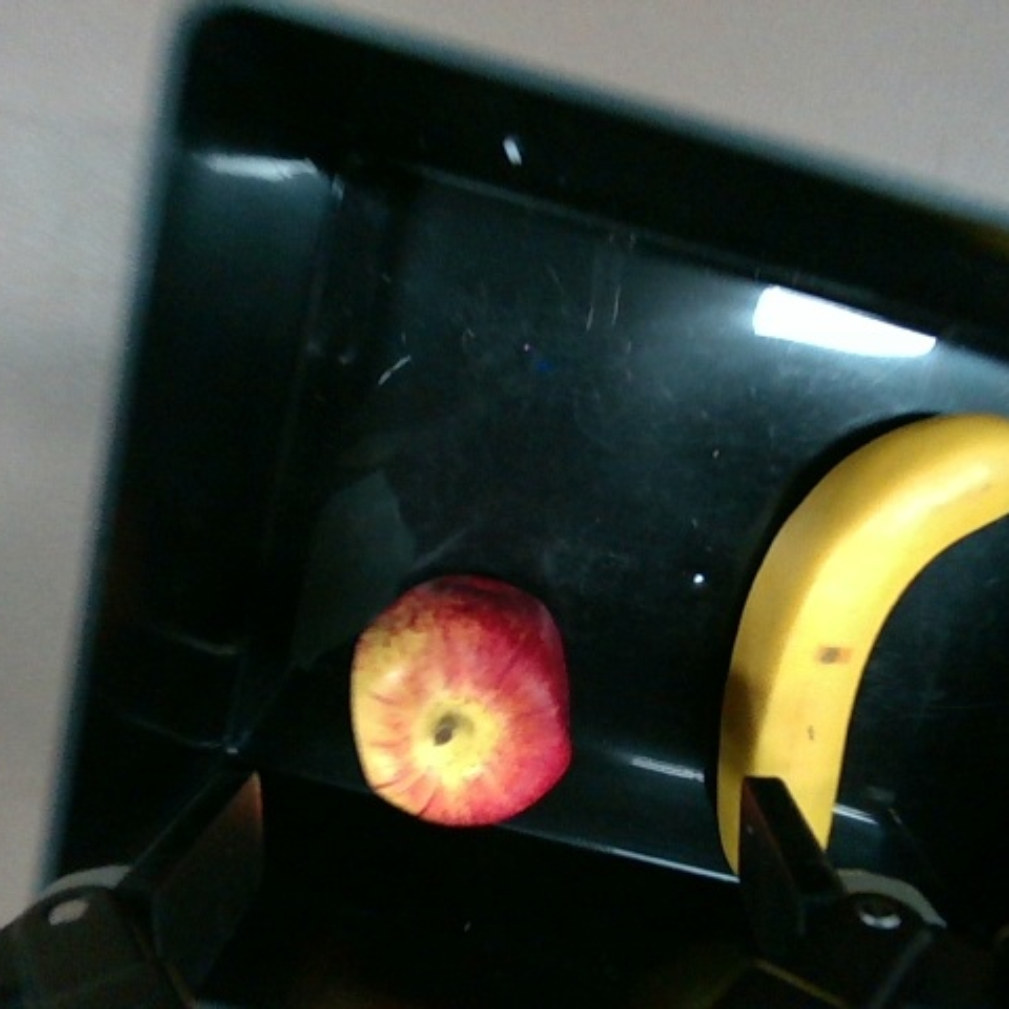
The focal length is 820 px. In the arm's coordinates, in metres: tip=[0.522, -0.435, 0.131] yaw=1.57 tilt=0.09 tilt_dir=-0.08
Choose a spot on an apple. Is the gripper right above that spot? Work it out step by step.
Apple: at (459, 703)
Spot straight below the gripper: (515, 695)
Gap right in the image ≈ -0.016 m
Gap up in the image ≈ -0.002 m
Image right, in the arm's axes = (cos(yaw), sin(yaw)) = (cos(1.57), sin(1.57)) = (0.001, 1.000)
Image up, in the arm's axes = (-sin(yaw), cos(yaw)) = (-1.000, 0.001)
Move = gap right × image right + gap up × image up = -0.016 × (0.001, 1.000) + (-0.002) × (-1.000, 0.001) = (0.002, -0.016) m
Goal = tip + move = (0.522, -0.435) + (0.002, -0.016) = (0.524, -0.451) m
Distance to move = √(0.002² + (-0.016)²) = 0.016 m
Lined up (within 0.02 m)? 0.016 < 0.02, so yes
